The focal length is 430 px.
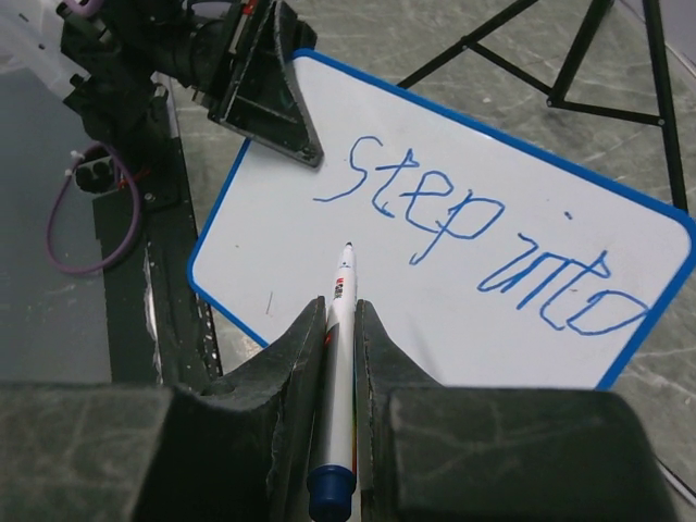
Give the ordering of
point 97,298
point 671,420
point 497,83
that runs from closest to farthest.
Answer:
point 671,420 → point 97,298 → point 497,83

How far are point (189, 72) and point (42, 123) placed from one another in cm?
45.3

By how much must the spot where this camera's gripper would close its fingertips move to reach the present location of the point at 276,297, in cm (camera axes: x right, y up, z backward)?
(-5.3, -1.0, -16.3)

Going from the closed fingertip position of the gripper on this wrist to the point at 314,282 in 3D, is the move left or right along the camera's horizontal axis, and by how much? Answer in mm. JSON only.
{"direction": "left", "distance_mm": 24}

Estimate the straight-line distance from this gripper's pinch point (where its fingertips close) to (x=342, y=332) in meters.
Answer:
0.019

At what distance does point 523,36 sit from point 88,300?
0.719m

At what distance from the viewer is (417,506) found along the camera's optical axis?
1.29 inches

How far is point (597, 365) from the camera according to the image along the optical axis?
22.4cm

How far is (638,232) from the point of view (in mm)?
223

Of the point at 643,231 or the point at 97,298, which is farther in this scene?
the point at 97,298

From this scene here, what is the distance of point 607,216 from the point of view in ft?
0.749

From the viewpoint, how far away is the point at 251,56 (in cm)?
30.9

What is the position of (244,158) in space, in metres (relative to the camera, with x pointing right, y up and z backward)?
(-0.088, 0.079, -0.336)

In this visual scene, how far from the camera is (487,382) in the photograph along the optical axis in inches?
9.57

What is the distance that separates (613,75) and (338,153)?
1.745ft

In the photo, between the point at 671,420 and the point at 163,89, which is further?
the point at 163,89

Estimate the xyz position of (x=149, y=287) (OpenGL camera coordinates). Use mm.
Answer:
(-249, -35, -512)

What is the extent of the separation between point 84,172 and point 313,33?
0.416m

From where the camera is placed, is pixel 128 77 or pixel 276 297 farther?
pixel 128 77

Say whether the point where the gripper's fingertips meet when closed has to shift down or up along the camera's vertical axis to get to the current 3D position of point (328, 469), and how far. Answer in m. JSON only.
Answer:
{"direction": "down", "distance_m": 0.024}

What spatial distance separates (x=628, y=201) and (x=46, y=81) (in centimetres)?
54.5

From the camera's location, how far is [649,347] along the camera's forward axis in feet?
1.479

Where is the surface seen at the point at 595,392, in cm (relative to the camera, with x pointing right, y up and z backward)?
(2.0, -1.1, -3.5)

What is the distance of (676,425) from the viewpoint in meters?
0.417

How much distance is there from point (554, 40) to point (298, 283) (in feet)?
1.974

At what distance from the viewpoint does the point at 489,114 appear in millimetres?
596

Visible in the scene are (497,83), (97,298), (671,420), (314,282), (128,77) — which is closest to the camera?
(314,282)
